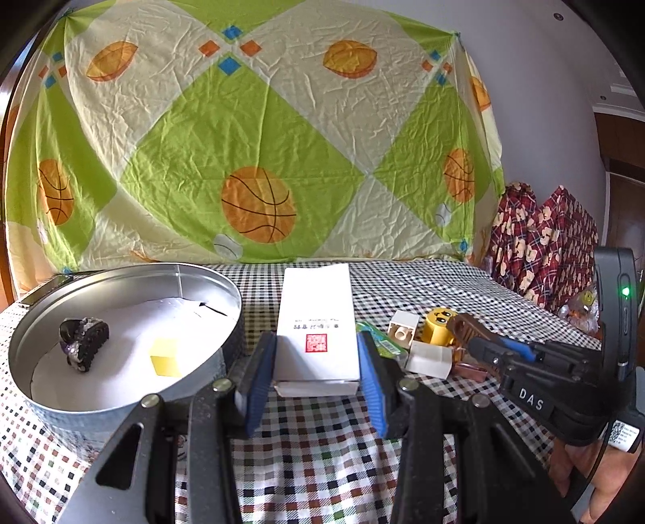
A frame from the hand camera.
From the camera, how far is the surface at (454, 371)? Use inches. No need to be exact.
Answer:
9 inches.
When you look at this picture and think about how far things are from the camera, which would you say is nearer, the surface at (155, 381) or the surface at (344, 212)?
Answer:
The surface at (155, 381).
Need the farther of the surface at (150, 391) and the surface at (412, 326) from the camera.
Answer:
The surface at (412, 326).
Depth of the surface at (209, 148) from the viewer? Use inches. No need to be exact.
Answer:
16 inches.
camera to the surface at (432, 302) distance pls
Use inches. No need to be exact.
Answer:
16 inches.
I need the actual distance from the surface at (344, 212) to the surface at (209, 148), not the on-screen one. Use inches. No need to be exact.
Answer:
13 inches.
